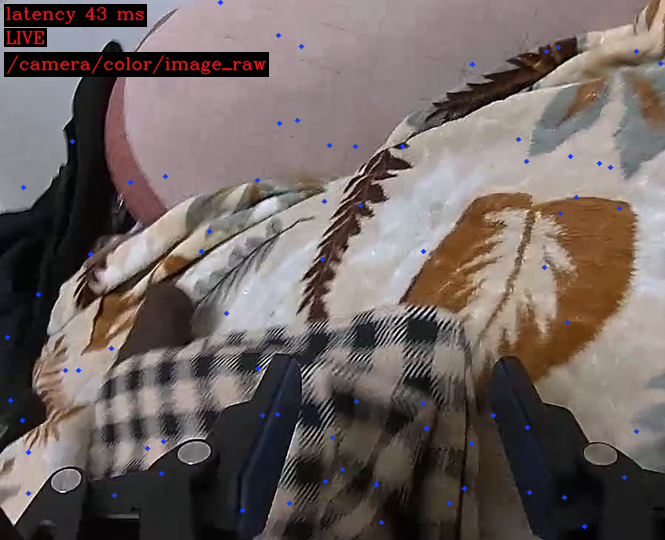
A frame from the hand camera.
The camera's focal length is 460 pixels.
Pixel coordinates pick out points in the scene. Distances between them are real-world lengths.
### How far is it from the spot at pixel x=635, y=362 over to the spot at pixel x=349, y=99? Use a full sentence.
The spot at pixel x=635, y=362 and the spot at pixel x=349, y=99 sit about 11.7 inches from each other.

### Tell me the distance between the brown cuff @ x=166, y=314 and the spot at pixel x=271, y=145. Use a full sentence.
Going straight from the brown cuff @ x=166, y=314 to the spot at pixel x=271, y=145 covers 7.0 inches.

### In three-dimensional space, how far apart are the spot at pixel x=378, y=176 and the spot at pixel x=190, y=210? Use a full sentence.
The direct distance between the spot at pixel x=378, y=176 and the spot at pixel x=190, y=210 works out to 8.2 inches.

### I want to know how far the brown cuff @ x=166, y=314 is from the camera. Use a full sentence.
The brown cuff @ x=166, y=314 has a depth from the camera of 13.3 inches.

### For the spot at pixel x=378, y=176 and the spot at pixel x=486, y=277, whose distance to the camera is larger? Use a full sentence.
In terms of distance to the camera, between the spot at pixel x=378, y=176 and the spot at pixel x=486, y=277 the larger belongs to the spot at pixel x=378, y=176.

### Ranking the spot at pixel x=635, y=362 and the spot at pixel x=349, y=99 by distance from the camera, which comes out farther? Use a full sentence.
Comparing how far the spot at pixel x=635, y=362 and the spot at pixel x=349, y=99 are from the camera, the farther is the spot at pixel x=349, y=99.

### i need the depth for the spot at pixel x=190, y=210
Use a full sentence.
The picture puts the spot at pixel x=190, y=210 at a depth of 17.8 inches.

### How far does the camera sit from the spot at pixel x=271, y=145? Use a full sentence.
The spot at pixel x=271, y=145 has a depth from the camera of 15.9 inches.

